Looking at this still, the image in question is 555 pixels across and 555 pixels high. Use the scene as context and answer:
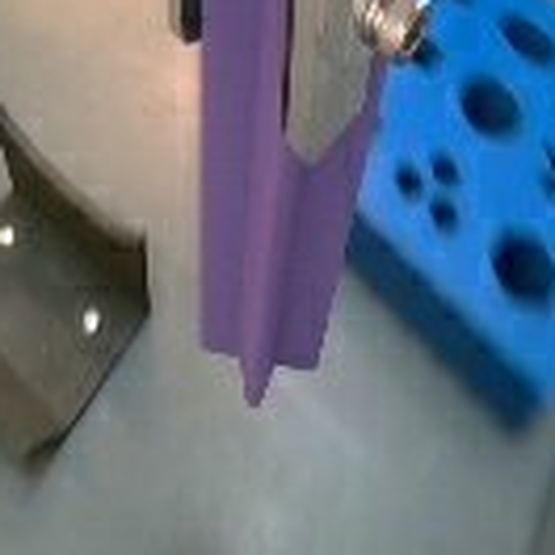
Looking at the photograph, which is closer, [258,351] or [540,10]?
[258,351]

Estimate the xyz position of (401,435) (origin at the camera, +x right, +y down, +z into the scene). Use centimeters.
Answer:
(7.6, 7.2, 42.3)

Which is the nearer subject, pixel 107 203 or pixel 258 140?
pixel 258 140

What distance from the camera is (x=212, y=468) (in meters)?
0.400

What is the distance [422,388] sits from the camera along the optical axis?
0.435m

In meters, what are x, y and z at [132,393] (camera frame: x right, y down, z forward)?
(-0.090, 0.053, 0.410)

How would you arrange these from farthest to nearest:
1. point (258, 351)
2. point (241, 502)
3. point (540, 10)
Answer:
point (540, 10), point (241, 502), point (258, 351)

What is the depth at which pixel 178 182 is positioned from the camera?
46.8 centimetres

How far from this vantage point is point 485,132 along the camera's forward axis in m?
0.500

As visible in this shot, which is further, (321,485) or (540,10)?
(540,10)

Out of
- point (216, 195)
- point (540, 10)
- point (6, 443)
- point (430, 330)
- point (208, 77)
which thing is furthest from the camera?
point (540, 10)

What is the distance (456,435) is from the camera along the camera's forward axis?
1.402 ft

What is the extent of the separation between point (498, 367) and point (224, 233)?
265mm

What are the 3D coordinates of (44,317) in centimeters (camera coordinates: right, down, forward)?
(-14.9, 1.9, 41.2)

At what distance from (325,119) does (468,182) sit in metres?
0.329

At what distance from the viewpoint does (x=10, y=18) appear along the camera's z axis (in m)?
0.505

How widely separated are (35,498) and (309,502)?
0.159 metres

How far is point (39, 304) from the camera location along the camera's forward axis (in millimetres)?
415

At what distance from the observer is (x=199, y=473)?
0.399m

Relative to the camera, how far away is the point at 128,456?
39.6cm

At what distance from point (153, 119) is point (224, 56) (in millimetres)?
348

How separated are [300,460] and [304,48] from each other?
313 mm

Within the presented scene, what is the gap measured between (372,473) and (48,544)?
0.627 ft
